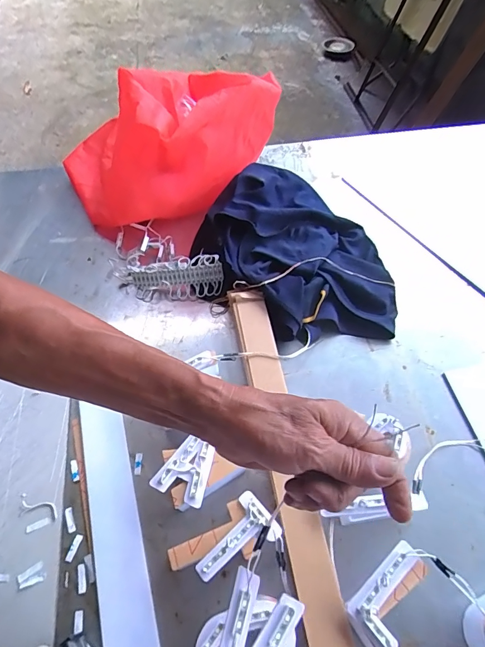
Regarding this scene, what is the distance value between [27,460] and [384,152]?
0.84 meters

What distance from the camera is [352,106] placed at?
2.50 m

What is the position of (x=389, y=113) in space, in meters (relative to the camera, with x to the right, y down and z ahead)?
(0.952, -1.355, 2.472)

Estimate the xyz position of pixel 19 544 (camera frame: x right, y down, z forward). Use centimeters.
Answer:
(-23.5, 23.3, 40.3)

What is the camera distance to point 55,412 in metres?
0.48

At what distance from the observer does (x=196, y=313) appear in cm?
57.3

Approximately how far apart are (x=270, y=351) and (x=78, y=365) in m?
0.26

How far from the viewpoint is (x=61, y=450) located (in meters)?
0.45

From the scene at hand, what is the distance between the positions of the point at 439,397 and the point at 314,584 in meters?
0.27

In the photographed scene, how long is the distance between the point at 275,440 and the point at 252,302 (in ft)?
0.99

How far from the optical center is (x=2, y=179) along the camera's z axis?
0.72 meters

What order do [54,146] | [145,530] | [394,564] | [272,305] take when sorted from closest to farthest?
[394,564], [145,530], [272,305], [54,146]

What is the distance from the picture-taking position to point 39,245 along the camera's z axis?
651mm

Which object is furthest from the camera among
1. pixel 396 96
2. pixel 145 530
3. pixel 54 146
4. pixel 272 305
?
pixel 396 96

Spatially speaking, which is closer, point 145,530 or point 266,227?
point 145,530

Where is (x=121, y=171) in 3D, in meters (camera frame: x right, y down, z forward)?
(-0.183, -0.230, 0.580)

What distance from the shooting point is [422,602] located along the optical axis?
14.98 inches

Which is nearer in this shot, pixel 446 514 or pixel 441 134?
pixel 446 514

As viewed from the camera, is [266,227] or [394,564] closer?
[394,564]

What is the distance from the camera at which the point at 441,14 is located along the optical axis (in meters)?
1.94

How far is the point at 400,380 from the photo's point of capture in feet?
1.66

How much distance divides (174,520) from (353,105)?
9.050 feet

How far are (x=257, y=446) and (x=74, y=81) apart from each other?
2811mm
